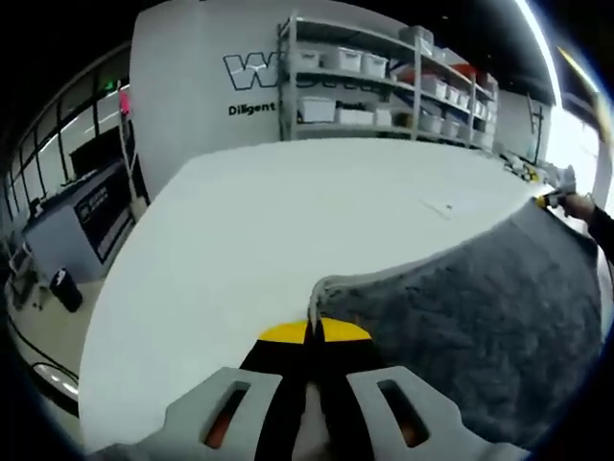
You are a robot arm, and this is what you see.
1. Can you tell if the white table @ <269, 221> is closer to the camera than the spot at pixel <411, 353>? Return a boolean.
false
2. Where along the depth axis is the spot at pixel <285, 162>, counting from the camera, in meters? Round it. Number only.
0.44
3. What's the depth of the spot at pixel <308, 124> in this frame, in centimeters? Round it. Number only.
173
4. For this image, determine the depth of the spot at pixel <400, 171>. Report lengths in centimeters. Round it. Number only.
39
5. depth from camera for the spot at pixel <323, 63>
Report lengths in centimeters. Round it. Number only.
151
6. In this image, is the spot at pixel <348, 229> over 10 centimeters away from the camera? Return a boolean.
true
